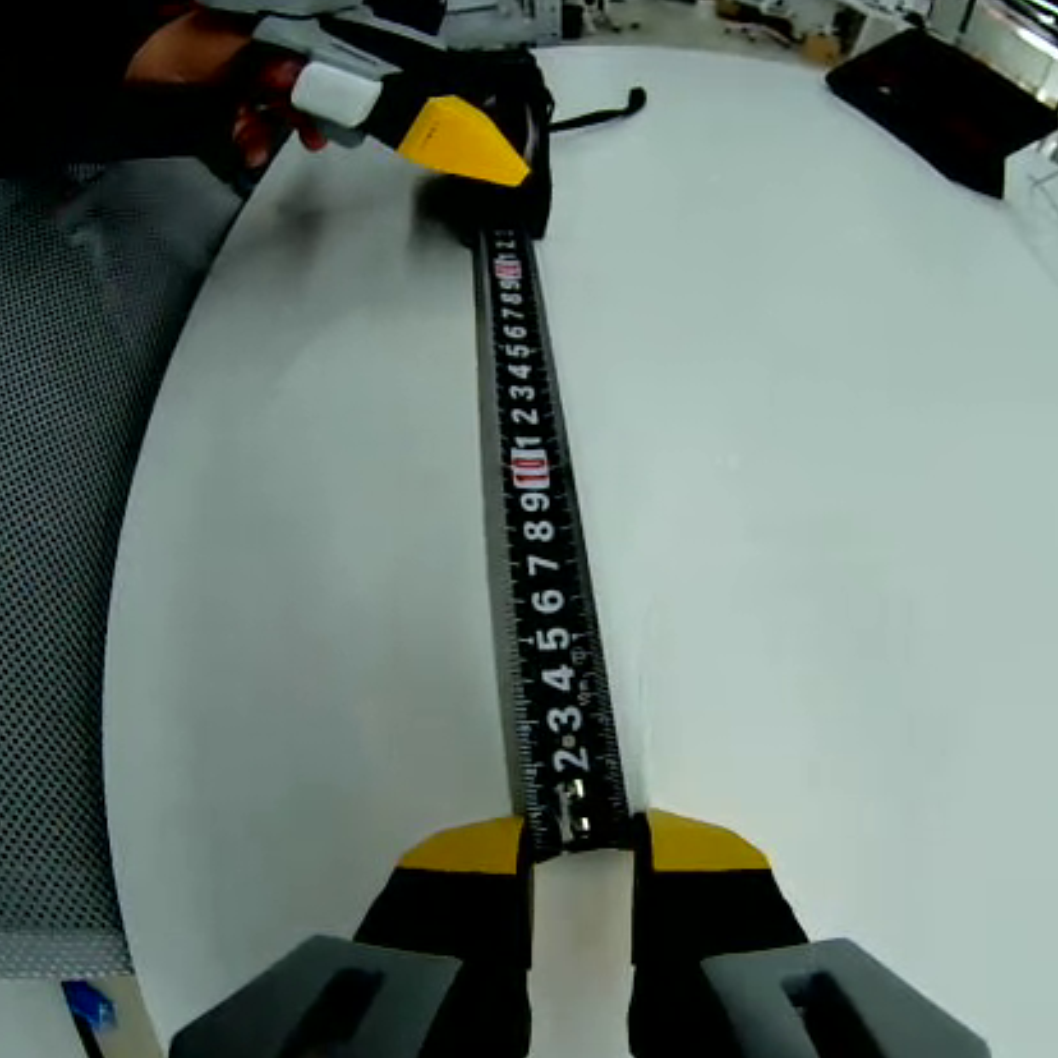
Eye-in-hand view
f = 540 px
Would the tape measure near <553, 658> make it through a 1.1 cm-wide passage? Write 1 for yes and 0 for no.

0

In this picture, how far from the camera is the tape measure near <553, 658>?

Approx. 128 mm.

